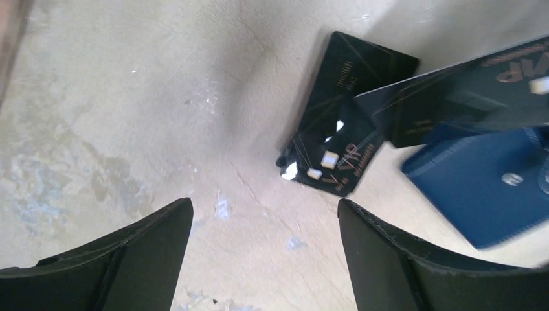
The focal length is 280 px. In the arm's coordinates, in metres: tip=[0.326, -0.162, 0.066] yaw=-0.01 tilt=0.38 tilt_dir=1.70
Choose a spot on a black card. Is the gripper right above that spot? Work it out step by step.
Black card: pixel (343, 116)
Going straight down, the gripper lands at: (271, 156)
Offset right in the picture ≈ 0.045 m
Offset up in the picture ≈ 0.034 m
Picture right, in the arm's axes = (cos(yaw), sin(yaw)) = (cos(-0.01), sin(-0.01)) = (1.000, -0.010)
Picture up, in the arm's axes = (-sin(yaw), cos(yaw)) = (0.010, 1.000)
Move = offset right × picture right + offset up × picture up = 0.045 × (1.000, -0.010) + 0.034 × (0.010, 1.000) = (0.045, 0.034) m
New position = tip + move = (0.326, -0.162) + (0.045, 0.034) = (0.371, -0.128) m
Distance to move = √(0.045² + 0.034²) = 0.056 m
Lined up (within 0.02 m)? 0.056 ≥ 0.02, so no
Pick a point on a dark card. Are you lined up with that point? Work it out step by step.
Dark card: pixel (453, 97)
Going straight down, the gripper lands at: (271, 156)
Offset right in the picture ≈ 0.088 m
Offset up in the picture ≈ 0.057 m
Picture right, in the arm's axes = (cos(yaw), sin(yaw)) = (cos(-0.01), sin(-0.01)) = (1.000, -0.010)
Picture up, in the arm's axes = (-sin(yaw), cos(yaw)) = (0.010, 1.000)
Move = offset right × picture right + offset up × picture up = 0.088 × (1.000, -0.010) + 0.057 × (0.010, 1.000) = (0.089, 0.056) m
New position = tip + move = (0.326, -0.162) + (0.089, 0.056) = (0.415, -0.106) m
Distance to move = √(0.089² + 0.056²) = 0.105 m
Lined up (within 0.02 m)? 0.105 ≥ 0.02, so no
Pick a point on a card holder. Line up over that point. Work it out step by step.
Card holder: pixel (482, 188)
Going straight down, the gripper lands at: (271, 156)
Offset right in the picture ≈ 0.148 m
Offset up in the picture ≈ -0.016 m
Picture right, in the arm's axes = (cos(yaw), sin(yaw)) = (cos(-0.01), sin(-0.01)) = (1.000, -0.010)
Picture up, in the arm's axes = (-sin(yaw), cos(yaw)) = (0.010, 1.000)
Move = offset right × picture right + offset up × picture up = 0.148 × (1.000, -0.010) + (-0.016) × (0.010, 1.000) = (0.148, -0.017) m
New position = tip + move = (0.326, -0.162) + (0.148, -0.017) = (0.474, -0.179) m
Distance to move = √(0.148² + (-0.017)²) = 0.149 m
Lined up already (within 0.02 m)? 0.149 ≥ 0.02, so no
